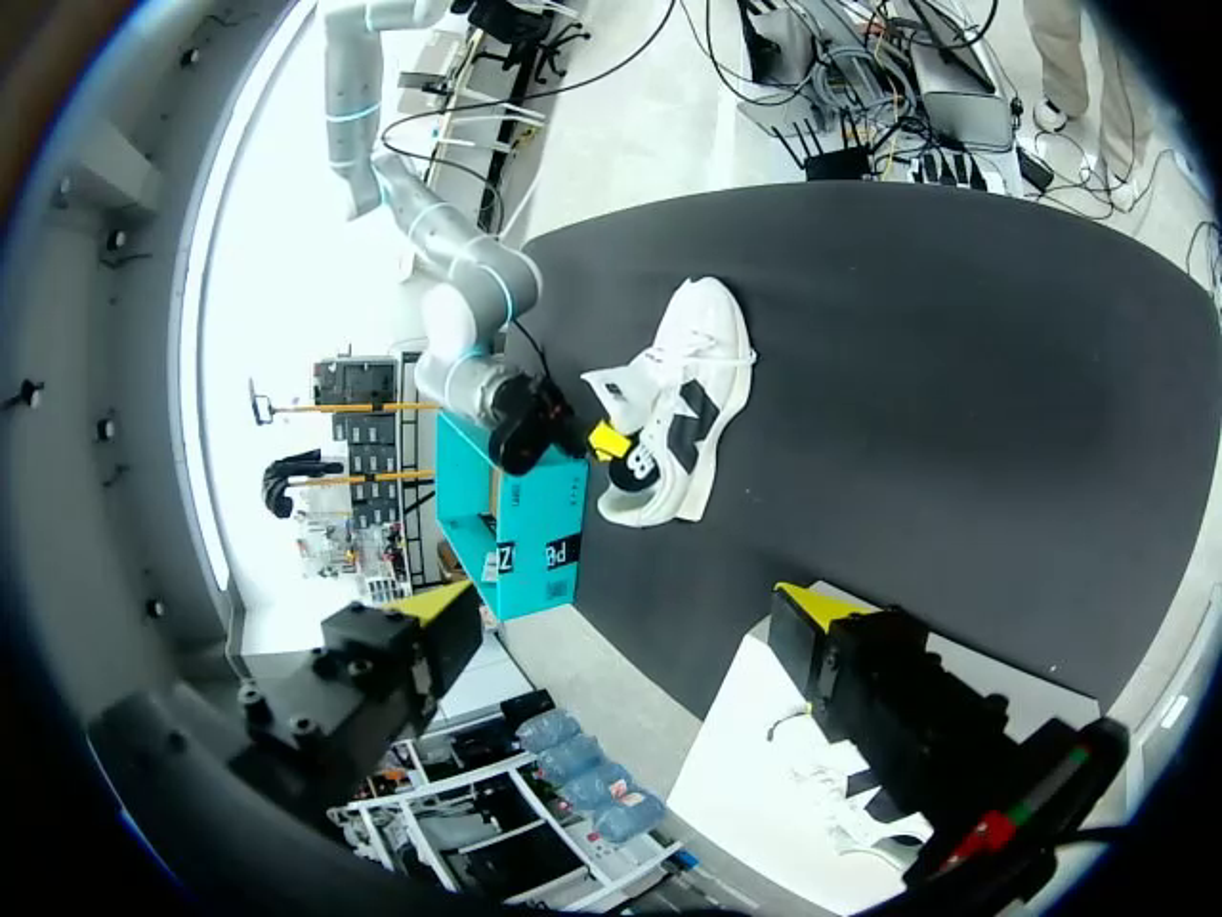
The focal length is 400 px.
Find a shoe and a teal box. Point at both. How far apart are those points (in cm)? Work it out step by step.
Shoe: at (684, 386), depth ≈ 40.7 cm
Teal box: at (531, 539), depth ≈ 62.2 cm
Offset in the image plane ≈ 29.5 cm
Depth offset = 62.2 - 40.7 = 21.5 cm
Total distance = √(offset in the image plane² + depth offset²) = √(29.5² + 21.5²) = 36.5 cm
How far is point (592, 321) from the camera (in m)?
0.627
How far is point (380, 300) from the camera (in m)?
2.582
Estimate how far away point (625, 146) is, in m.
1.670
